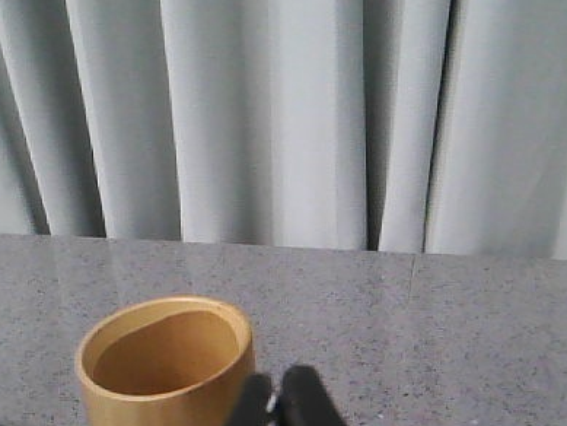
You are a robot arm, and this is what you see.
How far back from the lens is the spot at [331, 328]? 22.2 inches
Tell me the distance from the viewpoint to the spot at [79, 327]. 23.2 inches
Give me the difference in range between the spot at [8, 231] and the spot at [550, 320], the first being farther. 8.2 inches
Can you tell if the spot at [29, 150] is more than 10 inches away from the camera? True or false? true
